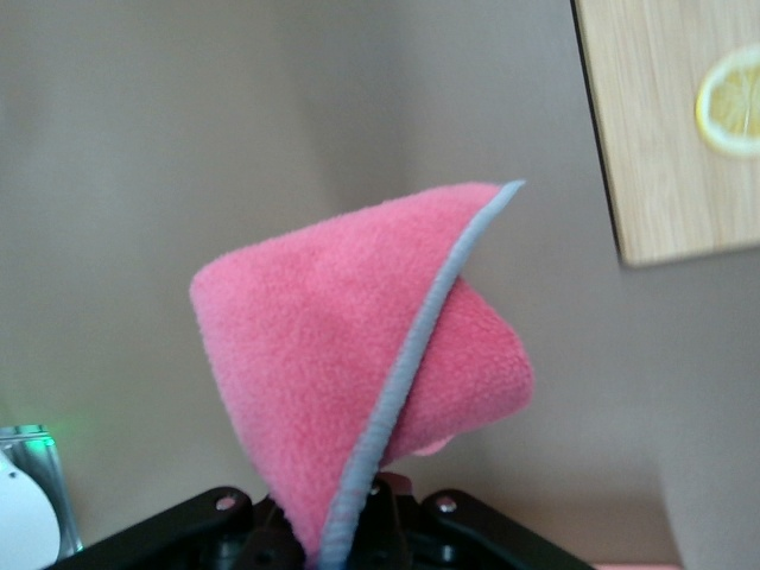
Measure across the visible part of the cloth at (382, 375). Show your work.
True span ≈ 7.9 cm
Edges: (233, 425), (513, 332)
Span in pixels = sqrt((513 - 233)^2 + (425 - 332)^2) = 295 px
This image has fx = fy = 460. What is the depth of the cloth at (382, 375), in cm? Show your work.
Depth = focal length * true span / span in pixels = 460 * 7.9 / 295 = 12.3 cm
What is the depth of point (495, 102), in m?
0.328
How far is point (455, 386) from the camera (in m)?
0.120
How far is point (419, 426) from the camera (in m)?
0.118
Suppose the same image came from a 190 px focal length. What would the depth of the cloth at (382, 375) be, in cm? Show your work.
Depth = focal length * true span / span in pixels = 190 * 7.9 / 295 = 5.1 cm
